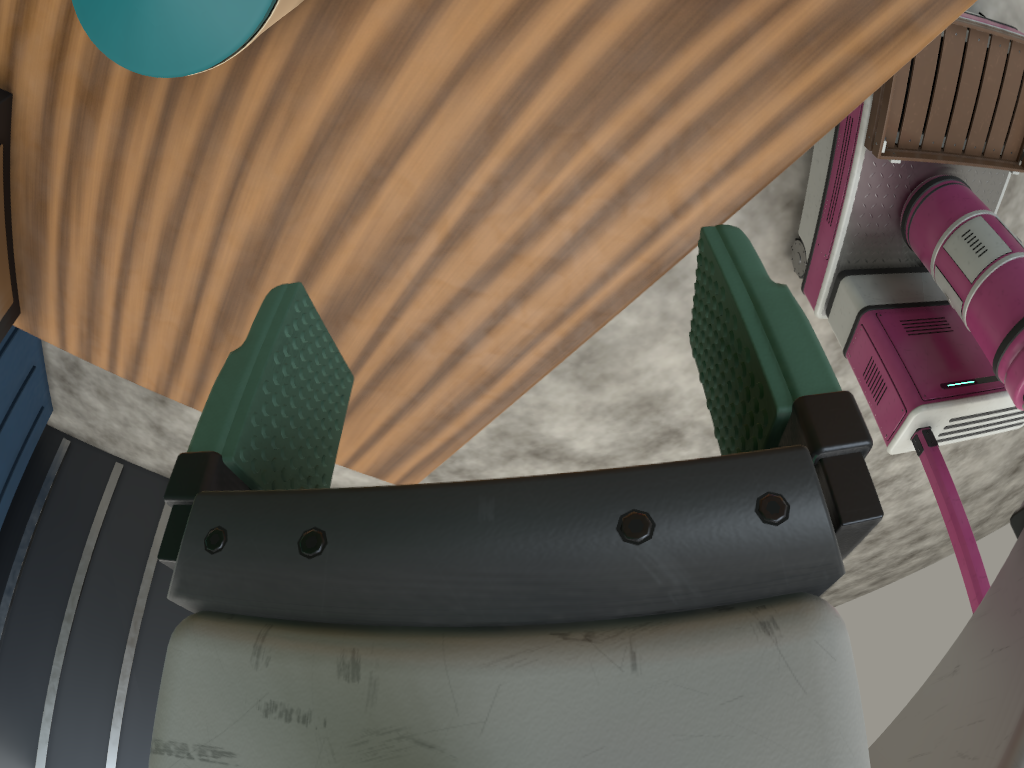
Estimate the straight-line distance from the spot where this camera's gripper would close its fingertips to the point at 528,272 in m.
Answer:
0.40

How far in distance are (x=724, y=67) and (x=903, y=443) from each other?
98.3 centimetres

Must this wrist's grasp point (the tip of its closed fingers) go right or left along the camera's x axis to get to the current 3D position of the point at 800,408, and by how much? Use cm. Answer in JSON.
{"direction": "right", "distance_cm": 4.7}

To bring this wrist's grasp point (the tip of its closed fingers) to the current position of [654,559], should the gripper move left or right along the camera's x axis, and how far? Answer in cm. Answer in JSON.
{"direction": "right", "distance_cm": 1.9}

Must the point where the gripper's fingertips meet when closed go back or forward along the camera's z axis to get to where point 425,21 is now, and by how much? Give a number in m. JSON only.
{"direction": "forward", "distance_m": 0.193}

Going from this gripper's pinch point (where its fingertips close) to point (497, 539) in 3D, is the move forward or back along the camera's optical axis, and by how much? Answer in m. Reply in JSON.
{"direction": "back", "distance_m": 0.066}

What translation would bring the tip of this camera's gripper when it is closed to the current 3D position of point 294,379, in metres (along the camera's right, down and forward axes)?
(-0.048, 0.018, -0.016)

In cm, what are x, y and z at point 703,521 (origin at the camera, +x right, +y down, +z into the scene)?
(2.3, 1.7, 6.0)

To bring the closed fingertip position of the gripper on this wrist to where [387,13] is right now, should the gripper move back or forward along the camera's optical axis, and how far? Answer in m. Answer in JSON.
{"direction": "forward", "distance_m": 0.186}

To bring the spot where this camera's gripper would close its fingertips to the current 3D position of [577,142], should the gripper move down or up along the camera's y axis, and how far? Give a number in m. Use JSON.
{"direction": "up", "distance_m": 0.182}

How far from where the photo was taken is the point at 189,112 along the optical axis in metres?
0.36

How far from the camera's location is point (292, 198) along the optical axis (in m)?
0.44

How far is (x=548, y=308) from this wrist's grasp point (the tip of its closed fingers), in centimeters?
42.7

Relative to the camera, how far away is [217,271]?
19.67 inches

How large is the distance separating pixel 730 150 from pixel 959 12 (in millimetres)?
275

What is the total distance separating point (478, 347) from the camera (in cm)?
59.7

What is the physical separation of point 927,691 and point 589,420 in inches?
75.67

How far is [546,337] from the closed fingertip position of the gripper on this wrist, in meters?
0.46

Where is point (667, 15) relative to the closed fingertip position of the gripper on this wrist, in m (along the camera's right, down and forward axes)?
(0.118, -0.256, 0.186)

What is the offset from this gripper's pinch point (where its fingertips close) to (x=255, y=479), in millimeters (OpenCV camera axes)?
(-49, 38, -35)
